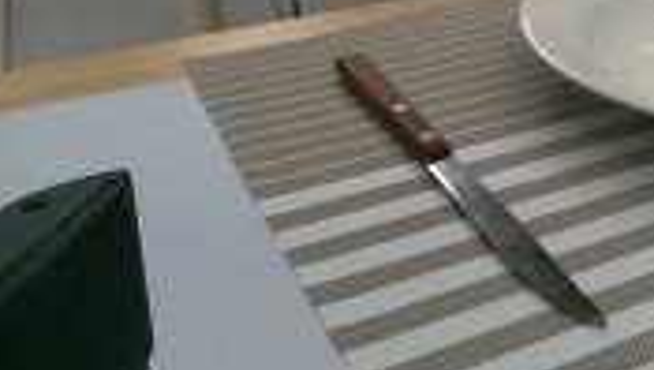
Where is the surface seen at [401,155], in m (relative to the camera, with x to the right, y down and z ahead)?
(0.033, -0.013, 0.344)

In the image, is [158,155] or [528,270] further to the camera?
[158,155]

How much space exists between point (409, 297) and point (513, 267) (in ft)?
0.124

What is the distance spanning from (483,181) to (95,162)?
162mm

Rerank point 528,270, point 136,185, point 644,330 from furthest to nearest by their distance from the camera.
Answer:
1. point 136,185
2. point 528,270
3. point 644,330

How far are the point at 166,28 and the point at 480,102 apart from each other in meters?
2.081

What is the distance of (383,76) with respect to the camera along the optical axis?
0.382 metres

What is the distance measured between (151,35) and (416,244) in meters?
2.123

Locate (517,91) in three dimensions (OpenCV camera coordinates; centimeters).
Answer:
(9.2, -4.5, 38.2)

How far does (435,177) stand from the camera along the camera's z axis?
0.322 m

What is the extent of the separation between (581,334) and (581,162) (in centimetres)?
10.1

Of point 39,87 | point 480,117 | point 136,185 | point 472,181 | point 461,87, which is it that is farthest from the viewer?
point 39,87

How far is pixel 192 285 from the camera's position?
0.285 m

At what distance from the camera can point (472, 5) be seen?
1.564ft

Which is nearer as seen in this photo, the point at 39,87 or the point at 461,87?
the point at 461,87

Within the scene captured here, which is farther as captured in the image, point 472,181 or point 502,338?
point 472,181

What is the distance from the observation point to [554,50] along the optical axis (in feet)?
1.118

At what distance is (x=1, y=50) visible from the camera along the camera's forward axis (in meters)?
2.310

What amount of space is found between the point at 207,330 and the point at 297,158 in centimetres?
10.3

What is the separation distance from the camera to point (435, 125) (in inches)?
14.23

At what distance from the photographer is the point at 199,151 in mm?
359

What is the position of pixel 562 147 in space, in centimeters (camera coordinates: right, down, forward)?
(10.1, -1.6, 33.6)

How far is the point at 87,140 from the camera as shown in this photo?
0.375 m
